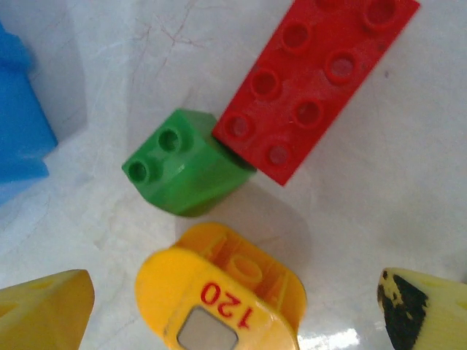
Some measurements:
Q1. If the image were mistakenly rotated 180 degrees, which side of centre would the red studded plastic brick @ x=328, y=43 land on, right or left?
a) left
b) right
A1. a

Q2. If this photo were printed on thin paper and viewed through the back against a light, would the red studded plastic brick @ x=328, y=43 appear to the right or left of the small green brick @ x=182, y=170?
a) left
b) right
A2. a

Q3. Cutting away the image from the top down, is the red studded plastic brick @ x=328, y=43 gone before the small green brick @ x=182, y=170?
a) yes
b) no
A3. a

